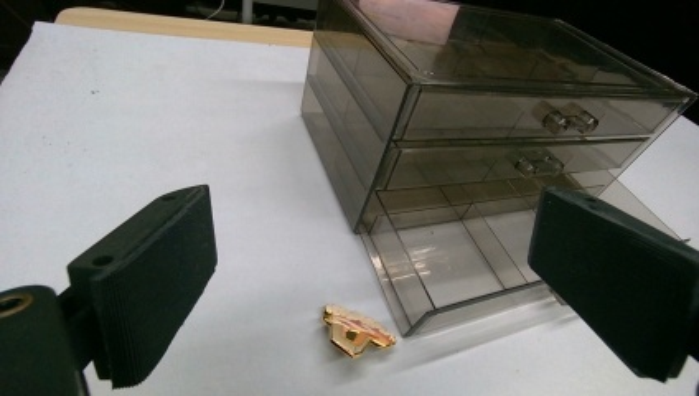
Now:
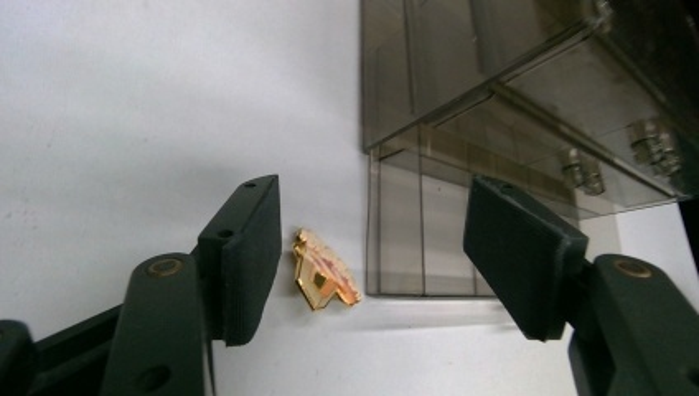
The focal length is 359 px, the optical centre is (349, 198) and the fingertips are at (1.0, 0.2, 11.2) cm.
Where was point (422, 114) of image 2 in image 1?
[371, 187]
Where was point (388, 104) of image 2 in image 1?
[353, 193]
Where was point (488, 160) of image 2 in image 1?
[466, 191]
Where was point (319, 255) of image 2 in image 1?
[346, 318]
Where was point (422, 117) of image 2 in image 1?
[372, 189]
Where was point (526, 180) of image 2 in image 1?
[517, 191]
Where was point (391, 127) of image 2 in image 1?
[360, 207]
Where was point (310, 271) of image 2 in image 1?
[341, 331]
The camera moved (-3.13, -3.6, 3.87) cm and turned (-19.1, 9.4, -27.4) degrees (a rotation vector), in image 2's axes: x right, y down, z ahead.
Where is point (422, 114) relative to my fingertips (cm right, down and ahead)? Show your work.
Match in image 1: (371, 187)
Lens distortion: small
With the camera's turn undone = (371, 187) rotated by (19.1, -9.4, 27.4) degrees = (346, 64)
Parallax in x = 346 - 422 = -76 px
Pixels from centre = 346 - 349 = -3 px
Depth = (focal length * move right - pixels from centre * move ahead) / parallax = (359 * (-3.13) - (-3) * 3.87) / (-76) = (-1123.67 - (-11.61)) / (-76) = -1112.06 / (-76) = 14.6 cm
Right of the camera = (x - centre x) * depth / focal length = (422 - 349) * 14.6 / 359 = 3.0 cm
Down from the camera = (y - centre y) * depth / focal length = (114 - 198) * 14.6 / 359 = -3.4 cm
Offset = (right, down, depth) - fingertips = (3.0, -3.4, 14.6) - (1.0, 0.2, 11.2) = (2.0, -3.6, 3.4) cm
Between the fingers? no
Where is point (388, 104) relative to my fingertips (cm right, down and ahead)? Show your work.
Match in image 1: (353, 193)
Lens distortion: small
With the camera's turn undone = (353, 193) rotated by (19.1, -9.4, 27.4) degrees = (326, 60)
Parallax in x = 326 - 388 = -62 px
Pixels from centre = 326 - 349 = -23 px
Depth = (focal length * move right - pixels from centre * move ahead) / parallax = (359 * (-3.13) - (-23) * 3.87) / (-62) = (-1123.67 - (-89.01)) / (-62) = -1034.66 / (-62) = 16.7 cm
Right of the camera = (x - centre x) * depth / focal length = (388 - 349) * 16.7 / 359 = 1.8 cm
Down from the camera = (y - centre y) * depth / focal length = (104 - 198) * 16.7 / 359 = -4.4 cm
Offset = (right, down, depth) - fingertips = (1.8, -4.4, 16.7) - (1.0, 0.2, 11.2) = (0.8, -4.6, 5.5) cm
Between the fingers? no
